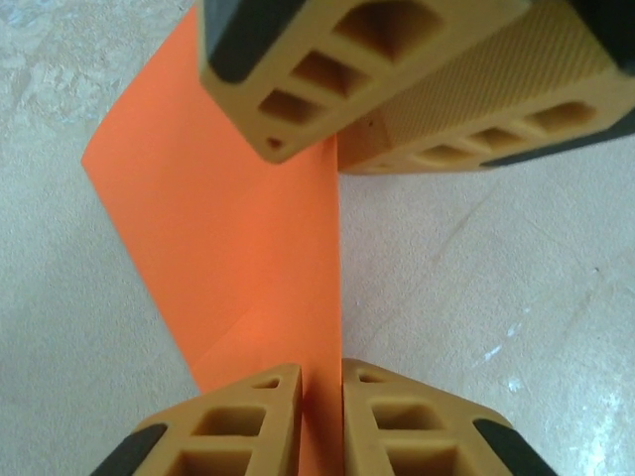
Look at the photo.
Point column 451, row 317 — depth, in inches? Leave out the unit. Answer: 4.9
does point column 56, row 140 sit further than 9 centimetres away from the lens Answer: yes
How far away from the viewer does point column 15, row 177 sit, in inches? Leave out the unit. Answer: 6.4
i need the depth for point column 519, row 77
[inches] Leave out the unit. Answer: 2.3
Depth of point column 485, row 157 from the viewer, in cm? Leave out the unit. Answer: 7.8
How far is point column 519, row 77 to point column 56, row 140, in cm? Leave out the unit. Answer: 18.0
